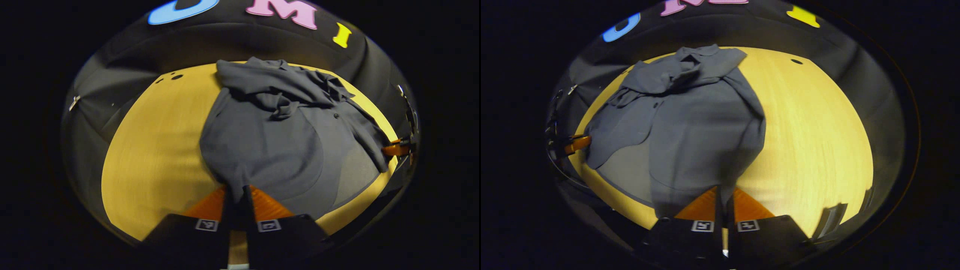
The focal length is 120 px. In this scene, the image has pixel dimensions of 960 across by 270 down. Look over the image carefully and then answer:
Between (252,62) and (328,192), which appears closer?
(328,192)

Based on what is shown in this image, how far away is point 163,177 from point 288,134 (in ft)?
0.676

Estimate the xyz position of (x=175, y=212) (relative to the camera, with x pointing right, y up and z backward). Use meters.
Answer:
(-0.082, -0.110, -0.110)

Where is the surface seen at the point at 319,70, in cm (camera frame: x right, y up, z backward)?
(50.6, 48.2, -51.1)

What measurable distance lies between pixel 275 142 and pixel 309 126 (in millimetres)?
83

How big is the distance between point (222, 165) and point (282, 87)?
201 mm

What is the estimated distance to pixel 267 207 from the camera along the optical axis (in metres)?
0.083

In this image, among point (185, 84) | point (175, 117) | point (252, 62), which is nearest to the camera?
point (175, 117)

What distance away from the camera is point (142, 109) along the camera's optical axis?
10.31 inches

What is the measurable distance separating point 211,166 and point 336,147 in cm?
20.2

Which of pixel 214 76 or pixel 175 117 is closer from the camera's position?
pixel 175 117

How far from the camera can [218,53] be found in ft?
1.379

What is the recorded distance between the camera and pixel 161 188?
0.131 meters

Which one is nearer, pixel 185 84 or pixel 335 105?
pixel 335 105

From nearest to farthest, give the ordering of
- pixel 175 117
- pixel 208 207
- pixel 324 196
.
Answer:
pixel 208 207 < pixel 324 196 < pixel 175 117

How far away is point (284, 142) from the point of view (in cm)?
17.0

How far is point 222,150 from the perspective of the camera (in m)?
0.163

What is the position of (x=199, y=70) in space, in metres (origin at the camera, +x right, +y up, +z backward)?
(-0.172, 0.331, -0.426)

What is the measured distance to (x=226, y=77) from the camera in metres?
0.253

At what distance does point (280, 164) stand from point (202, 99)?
9.02 inches

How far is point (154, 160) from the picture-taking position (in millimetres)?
160

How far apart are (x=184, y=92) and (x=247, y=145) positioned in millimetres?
265

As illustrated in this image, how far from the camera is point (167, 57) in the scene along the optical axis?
1.184 ft
